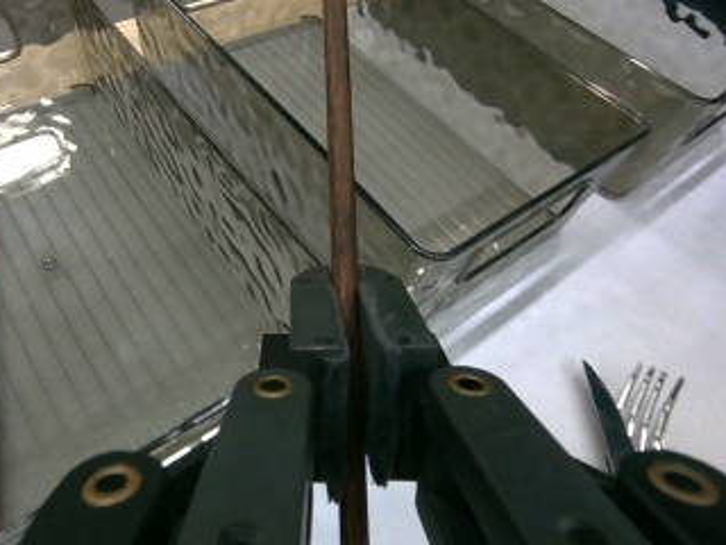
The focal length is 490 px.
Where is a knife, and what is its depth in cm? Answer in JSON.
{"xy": [618, 441], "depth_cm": 21.7}
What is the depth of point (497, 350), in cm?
24.4
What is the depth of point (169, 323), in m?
0.232
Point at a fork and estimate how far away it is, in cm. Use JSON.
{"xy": [640, 393], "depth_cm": 23.8}
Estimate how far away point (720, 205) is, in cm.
32.0
